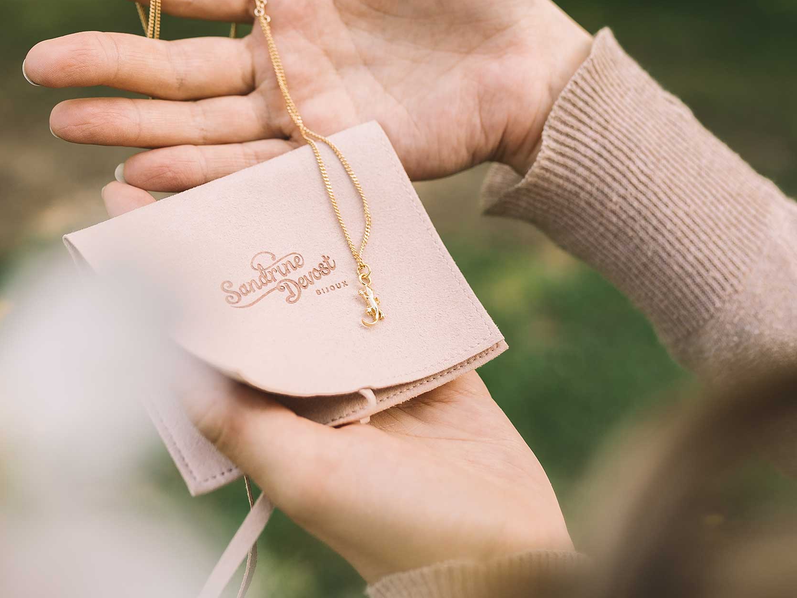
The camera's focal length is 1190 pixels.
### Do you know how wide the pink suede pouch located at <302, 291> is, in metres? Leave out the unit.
0.104

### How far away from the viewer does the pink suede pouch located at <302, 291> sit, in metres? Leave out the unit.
0.348

